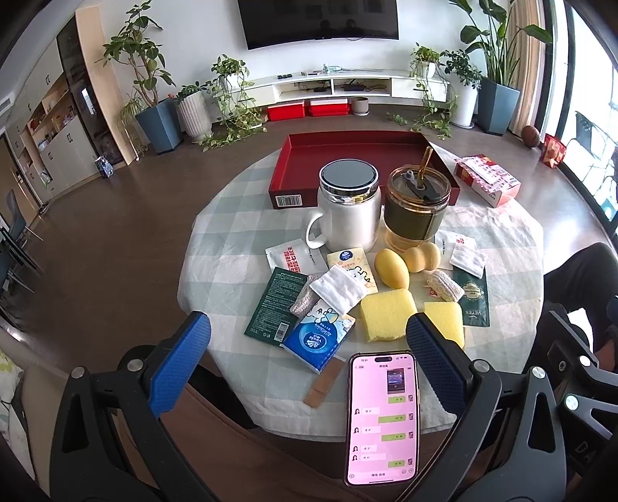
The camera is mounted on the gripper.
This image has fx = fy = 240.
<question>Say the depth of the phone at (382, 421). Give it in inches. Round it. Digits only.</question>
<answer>7</answer>
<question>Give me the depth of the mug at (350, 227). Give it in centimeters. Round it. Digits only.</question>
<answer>30</answer>
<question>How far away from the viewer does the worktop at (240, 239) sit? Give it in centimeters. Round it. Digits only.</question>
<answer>40</answer>
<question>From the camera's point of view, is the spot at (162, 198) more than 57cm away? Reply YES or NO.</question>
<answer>YES</answer>
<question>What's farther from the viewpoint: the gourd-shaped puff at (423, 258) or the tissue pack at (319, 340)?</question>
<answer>gourd-shaped puff</answer>
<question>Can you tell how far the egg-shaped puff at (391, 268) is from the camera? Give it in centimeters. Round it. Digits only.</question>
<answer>29</answer>
